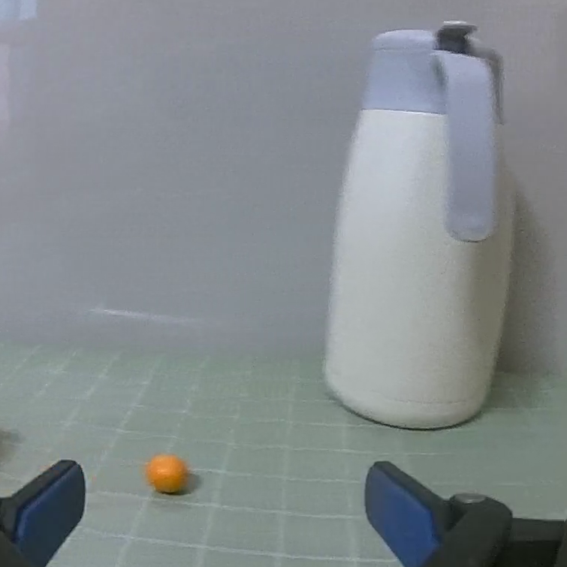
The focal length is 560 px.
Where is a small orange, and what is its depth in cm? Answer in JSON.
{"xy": [167, 474], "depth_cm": 29.1}
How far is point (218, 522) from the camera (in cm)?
27.6
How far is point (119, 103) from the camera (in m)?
0.45
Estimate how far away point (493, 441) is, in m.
0.35
